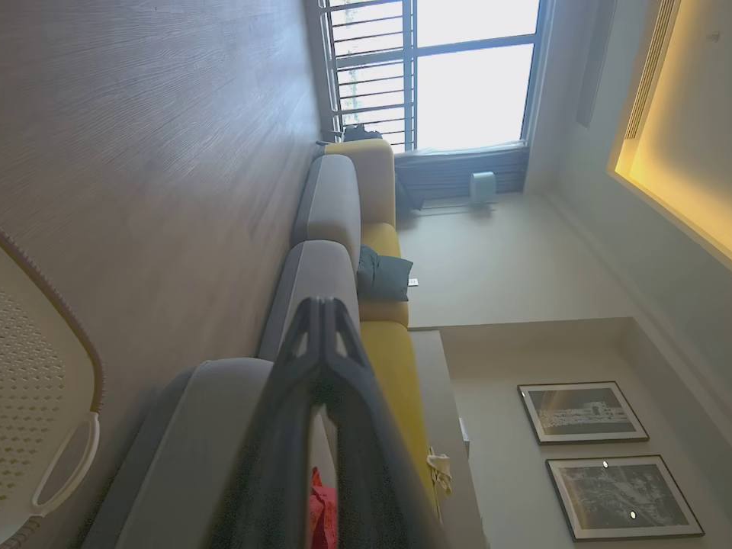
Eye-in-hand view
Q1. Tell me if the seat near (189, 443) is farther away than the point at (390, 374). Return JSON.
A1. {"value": false}

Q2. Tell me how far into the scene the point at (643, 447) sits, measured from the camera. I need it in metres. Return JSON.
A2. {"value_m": 2.08}

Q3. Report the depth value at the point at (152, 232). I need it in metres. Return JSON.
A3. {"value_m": 0.77}

